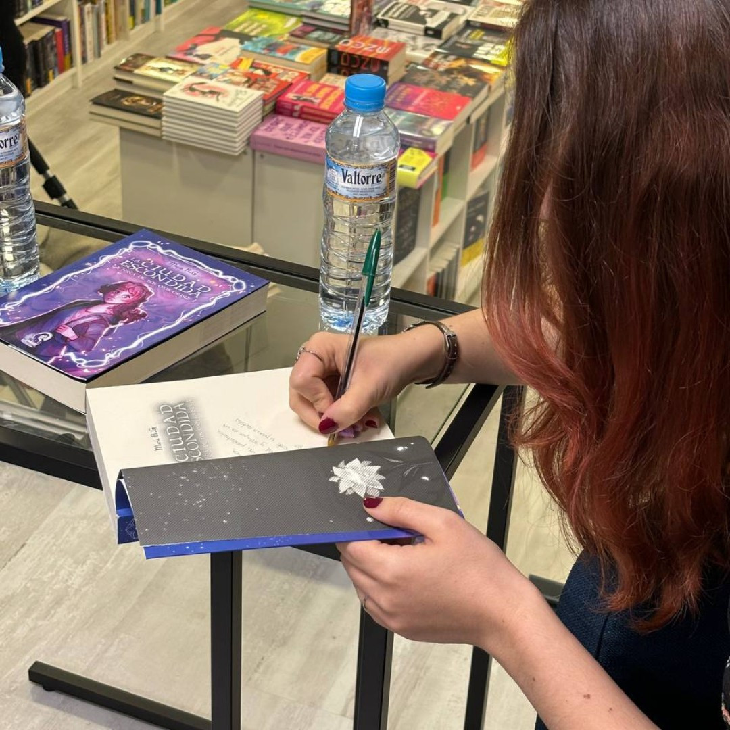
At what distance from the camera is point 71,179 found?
357cm

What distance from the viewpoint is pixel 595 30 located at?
0.72m

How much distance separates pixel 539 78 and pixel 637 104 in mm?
75

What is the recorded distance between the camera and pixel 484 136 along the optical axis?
10.1 feet

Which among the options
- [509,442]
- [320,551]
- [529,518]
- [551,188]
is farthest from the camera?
[529,518]

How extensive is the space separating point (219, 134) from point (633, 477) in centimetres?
183

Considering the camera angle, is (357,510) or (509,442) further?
(509,442)

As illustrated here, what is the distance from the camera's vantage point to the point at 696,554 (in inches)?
33.8

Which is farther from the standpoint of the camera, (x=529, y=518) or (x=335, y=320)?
(x=529, y=518)

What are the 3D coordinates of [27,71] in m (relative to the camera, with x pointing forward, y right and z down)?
(3.94, -1.24, -1.08)

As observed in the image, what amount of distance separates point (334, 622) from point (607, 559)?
41.8 inches

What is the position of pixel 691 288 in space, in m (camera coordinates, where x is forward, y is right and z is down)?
(0.73, 0.22, -0.05)

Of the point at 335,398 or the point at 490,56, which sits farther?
the point at 490,56

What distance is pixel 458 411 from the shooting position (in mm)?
1101

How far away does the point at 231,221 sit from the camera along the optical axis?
266 cm

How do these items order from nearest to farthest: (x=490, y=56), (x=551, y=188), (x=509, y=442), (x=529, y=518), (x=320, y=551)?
(x=551, y=188), (x=320, y=551), (x=509, y=442), (x=529, y=518), (x=490, y=56)

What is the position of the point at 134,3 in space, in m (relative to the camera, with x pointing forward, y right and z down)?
(4.66, -1.00, -1.57)

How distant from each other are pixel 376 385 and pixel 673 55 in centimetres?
42

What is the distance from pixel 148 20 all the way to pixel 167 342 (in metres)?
4.09

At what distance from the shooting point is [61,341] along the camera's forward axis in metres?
1.07

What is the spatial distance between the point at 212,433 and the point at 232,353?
0.17m

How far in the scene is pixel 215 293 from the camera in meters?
1.17

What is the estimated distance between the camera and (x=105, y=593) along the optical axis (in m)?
1.97
